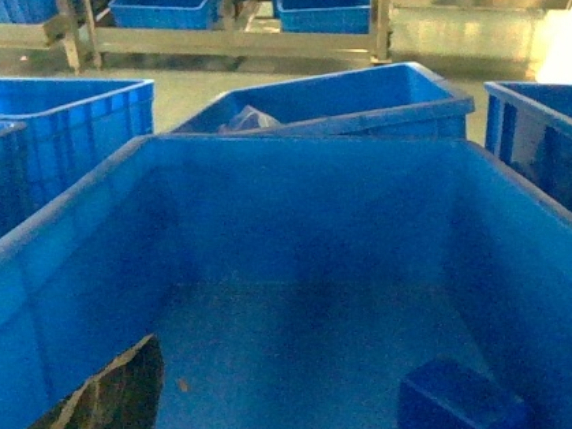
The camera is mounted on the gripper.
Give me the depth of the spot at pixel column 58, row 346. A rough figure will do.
~33 centimetres.

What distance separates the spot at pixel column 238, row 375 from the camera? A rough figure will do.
~46 centimetres.

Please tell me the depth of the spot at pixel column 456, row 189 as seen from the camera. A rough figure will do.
~53 centimetres.

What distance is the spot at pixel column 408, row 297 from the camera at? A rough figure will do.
~55 centimetres.

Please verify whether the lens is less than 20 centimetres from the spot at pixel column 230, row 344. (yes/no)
No.

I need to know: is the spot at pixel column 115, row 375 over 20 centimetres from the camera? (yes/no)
No.

